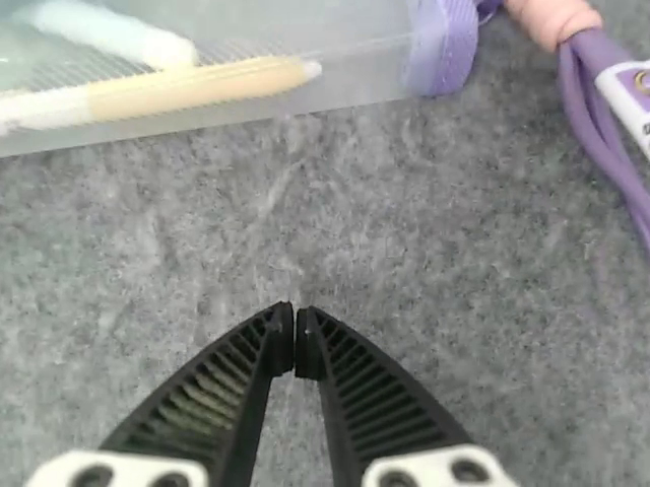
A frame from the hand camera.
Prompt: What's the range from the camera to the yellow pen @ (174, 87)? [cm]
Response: 13 centimeters

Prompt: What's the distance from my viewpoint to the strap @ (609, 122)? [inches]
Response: 5 inches

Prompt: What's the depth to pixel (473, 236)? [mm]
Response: 142 millimeters

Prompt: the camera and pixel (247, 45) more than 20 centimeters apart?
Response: Nope

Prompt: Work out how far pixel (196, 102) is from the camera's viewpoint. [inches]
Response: 5 inches

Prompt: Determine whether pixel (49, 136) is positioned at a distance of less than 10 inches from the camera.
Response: Yep

